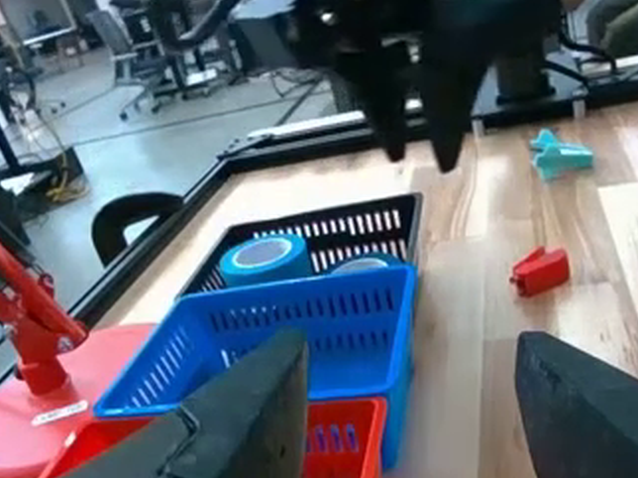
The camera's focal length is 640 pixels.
Measured sideways from the fingers, the position of the blue tape roll located at [268, 260] is 3 inches left.
The image puts the blue tape roll located at [268, 260] at a depth of 17 inches.
To be level with the small basket located at [365, 227], the gripper must still advance 15 inches.
